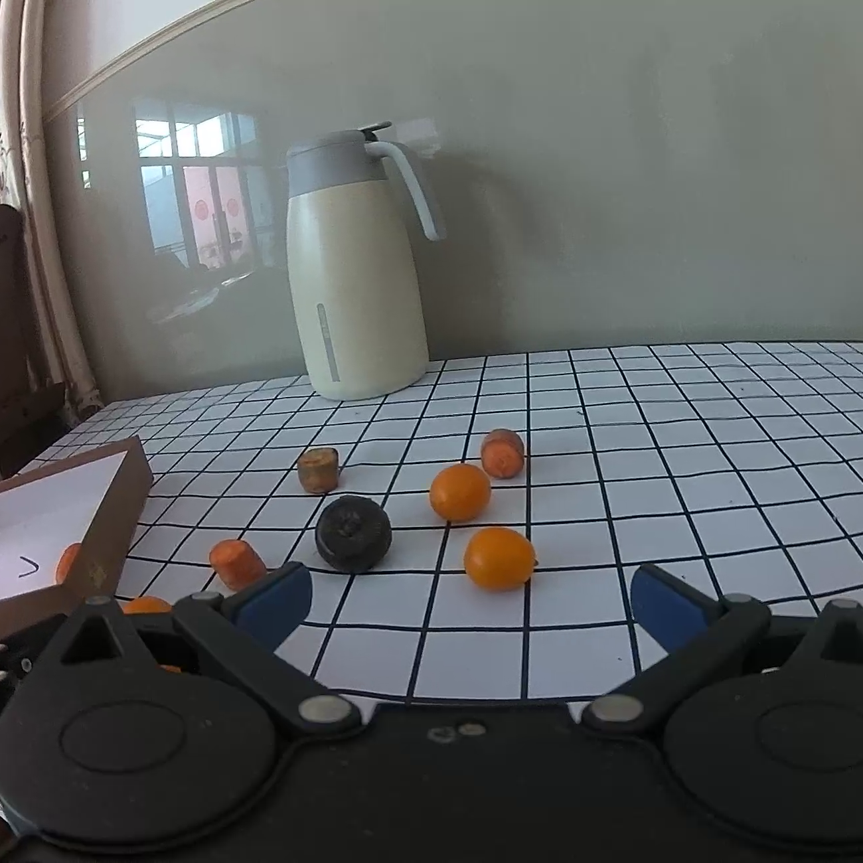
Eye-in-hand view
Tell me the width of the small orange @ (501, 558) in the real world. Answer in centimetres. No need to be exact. 3 cm
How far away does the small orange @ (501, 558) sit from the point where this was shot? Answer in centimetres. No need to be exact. 23 cm
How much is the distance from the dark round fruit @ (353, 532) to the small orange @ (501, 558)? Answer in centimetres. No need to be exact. 8 cm
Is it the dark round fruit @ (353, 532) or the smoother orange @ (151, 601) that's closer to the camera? the smoother orange
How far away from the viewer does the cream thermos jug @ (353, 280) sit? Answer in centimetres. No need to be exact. 44 cm
